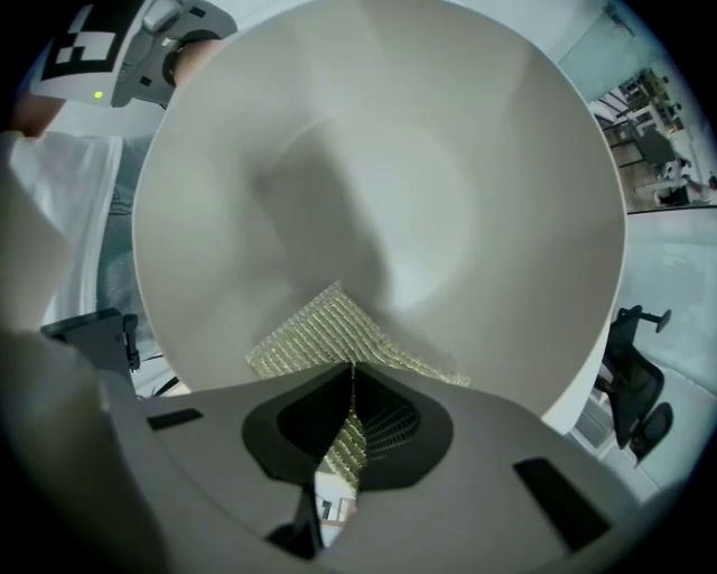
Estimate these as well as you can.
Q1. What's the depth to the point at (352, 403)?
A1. Around 3.9 inches.

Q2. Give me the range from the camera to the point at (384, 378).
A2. It's roughly 3.1 inches from the lens.

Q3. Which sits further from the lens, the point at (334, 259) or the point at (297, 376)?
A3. Farther: the point at (334, 259)

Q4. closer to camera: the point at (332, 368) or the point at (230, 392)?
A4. It looks like the point at (230, 392) is nearer.

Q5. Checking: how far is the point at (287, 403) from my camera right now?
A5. Close to 2.2 inches.

